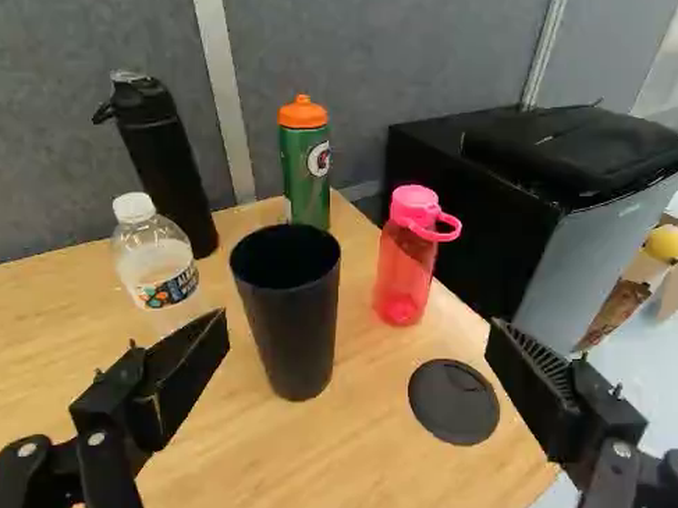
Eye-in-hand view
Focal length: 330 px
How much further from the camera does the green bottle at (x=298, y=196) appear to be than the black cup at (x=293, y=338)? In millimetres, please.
234 millimetres
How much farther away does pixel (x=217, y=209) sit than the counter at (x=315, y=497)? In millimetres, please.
383 millimetres
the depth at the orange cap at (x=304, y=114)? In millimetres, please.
446 millimetres
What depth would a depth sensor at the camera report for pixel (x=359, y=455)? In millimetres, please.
308 millimetres
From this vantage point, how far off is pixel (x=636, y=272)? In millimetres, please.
1124 millimetres
